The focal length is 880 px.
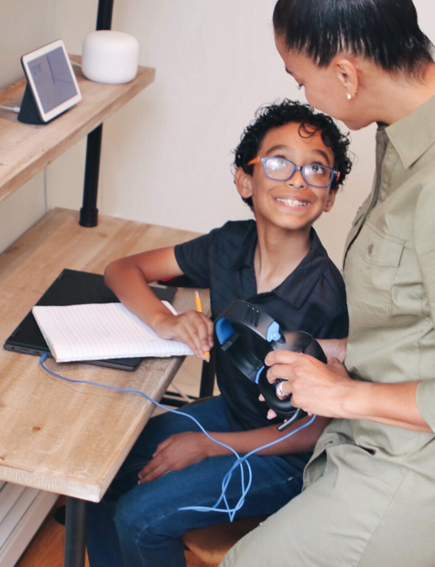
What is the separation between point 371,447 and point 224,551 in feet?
1.35

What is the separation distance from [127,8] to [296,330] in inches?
49.1

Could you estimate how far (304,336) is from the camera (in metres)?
1.53

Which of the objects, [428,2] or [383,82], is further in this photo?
[428,2]

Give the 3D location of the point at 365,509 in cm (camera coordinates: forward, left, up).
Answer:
(137, -22, -34)

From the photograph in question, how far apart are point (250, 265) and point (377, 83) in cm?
64

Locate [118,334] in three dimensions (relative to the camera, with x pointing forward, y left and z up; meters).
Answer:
(1.78, 0.20, -0.10)

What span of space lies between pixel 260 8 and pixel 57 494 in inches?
59.5

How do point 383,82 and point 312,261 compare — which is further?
point 312,261

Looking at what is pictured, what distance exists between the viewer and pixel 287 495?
5.64ft

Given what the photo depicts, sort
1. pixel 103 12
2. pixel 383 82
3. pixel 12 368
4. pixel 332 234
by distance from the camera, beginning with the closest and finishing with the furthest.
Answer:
pixel 383 82 < pixel 12 368 < pixel 103 12 < pixel 332 234

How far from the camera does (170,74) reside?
258 centimetres

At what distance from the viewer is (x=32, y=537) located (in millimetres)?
2392

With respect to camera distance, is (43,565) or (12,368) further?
(43,565)

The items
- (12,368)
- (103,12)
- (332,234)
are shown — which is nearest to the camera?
(12,368)

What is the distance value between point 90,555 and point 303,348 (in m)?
0.75

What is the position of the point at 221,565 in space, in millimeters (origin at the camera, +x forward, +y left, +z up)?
(1514, -5, -474)

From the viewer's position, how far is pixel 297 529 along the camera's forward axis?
142 cm

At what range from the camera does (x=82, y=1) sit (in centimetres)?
242

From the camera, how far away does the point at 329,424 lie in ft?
5.22

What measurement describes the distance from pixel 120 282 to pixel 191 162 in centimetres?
88

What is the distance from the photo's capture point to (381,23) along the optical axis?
4.08ft

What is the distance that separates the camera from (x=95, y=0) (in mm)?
2509
